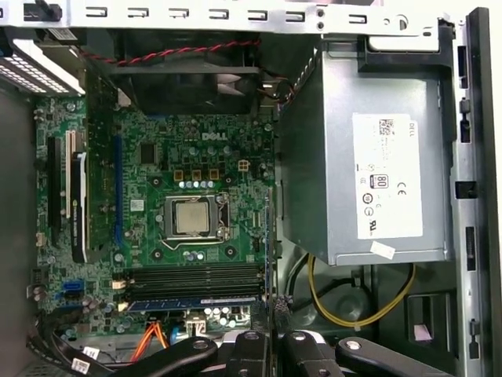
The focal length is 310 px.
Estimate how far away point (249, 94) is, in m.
0.240
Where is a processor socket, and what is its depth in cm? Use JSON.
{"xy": [194, 217], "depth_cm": 31.9}
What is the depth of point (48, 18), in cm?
16.7
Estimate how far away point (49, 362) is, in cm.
25.4
